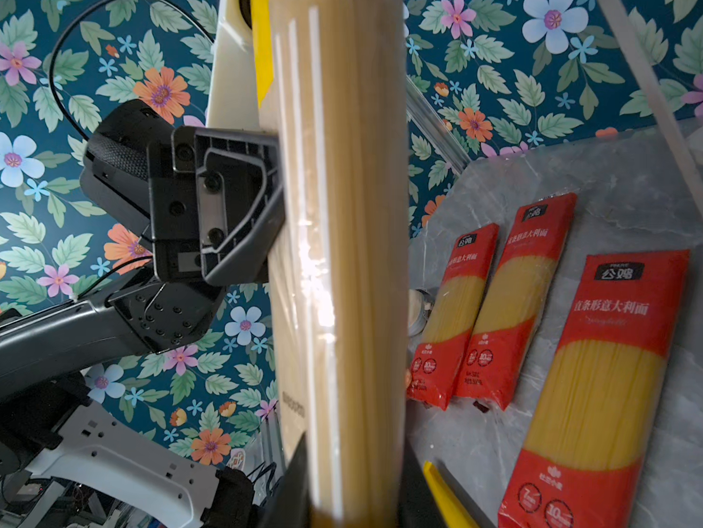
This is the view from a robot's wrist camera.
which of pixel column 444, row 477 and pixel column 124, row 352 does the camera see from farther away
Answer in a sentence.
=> Looking at pixel column 444, row 477 and pixel column 124, row 352, the one further back is pixel column 444, row 477.
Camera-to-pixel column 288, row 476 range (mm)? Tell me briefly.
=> The scene depth at pixel column 288, row 476 is 70 mm.
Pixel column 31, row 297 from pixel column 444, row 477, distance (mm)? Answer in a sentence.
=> The distance separating pixel column 31, row 297 and pixel column 444, row 477 is roughly 764 mm.
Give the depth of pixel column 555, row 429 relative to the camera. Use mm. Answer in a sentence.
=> Along the camera's viewing axis, pixel column 555, row 429 is 285 mm out.
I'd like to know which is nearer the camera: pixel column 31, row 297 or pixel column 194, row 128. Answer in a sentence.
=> For pixel column 31, row 297 versus pixel column 194, row 128, closer to the camera is pixel column 194, row 128.
